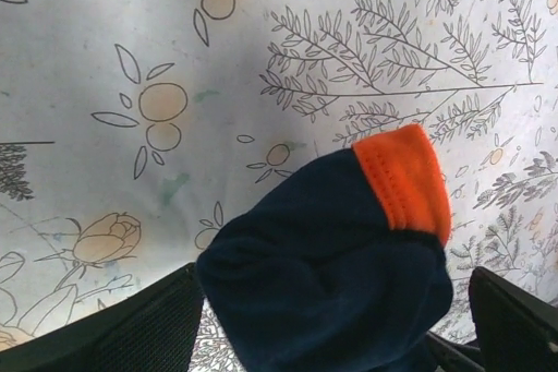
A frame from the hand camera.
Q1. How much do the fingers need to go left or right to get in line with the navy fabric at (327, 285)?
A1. 0.2 centimetres to the left

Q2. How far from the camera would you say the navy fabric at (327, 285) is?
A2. 11.5 centimetres

